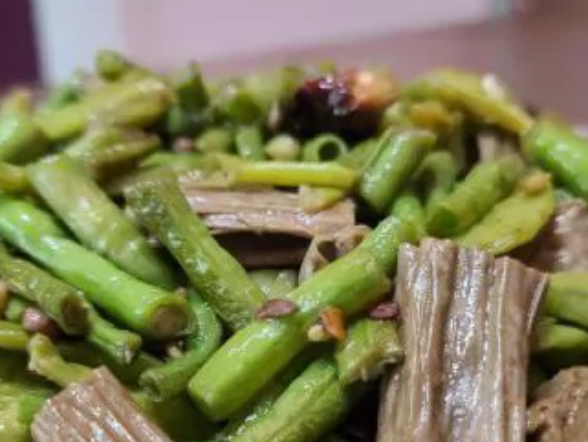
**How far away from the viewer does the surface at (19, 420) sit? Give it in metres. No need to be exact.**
The camera is 0.28 m from the surface at (19, 420).

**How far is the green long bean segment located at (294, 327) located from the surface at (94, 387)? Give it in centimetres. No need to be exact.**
I'd say 3 cm.

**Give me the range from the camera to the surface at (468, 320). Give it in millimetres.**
The camera is 286 mm from the surface at (468, 320).

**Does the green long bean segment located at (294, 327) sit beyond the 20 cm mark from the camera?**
Yes

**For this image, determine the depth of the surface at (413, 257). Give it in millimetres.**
Its depth is about 291 mm.

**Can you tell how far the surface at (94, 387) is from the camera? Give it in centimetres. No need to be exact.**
Depth: 28 cm.

